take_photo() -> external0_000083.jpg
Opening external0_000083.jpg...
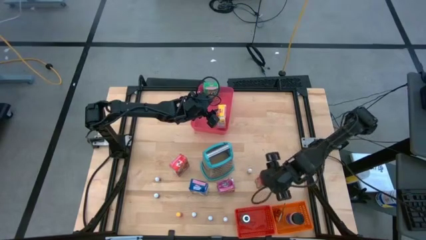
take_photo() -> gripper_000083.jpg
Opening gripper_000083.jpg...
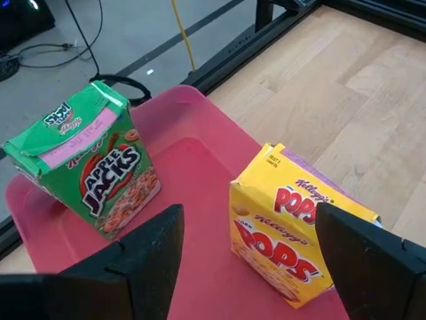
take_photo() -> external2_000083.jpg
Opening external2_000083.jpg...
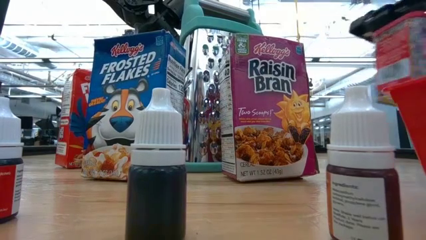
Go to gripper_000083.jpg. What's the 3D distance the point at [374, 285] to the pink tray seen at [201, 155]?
approx. 252 mm
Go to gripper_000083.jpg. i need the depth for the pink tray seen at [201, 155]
approx. 314 mm
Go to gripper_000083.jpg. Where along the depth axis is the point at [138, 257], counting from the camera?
approx. 66 mm
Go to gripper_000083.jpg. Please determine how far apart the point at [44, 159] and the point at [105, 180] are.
approx. 48 mm
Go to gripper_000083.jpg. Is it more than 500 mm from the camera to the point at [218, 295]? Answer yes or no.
no
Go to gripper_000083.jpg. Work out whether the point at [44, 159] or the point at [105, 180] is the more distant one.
the point at [105, 180]
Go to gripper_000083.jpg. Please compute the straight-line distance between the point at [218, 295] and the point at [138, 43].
approx. 1921 mm
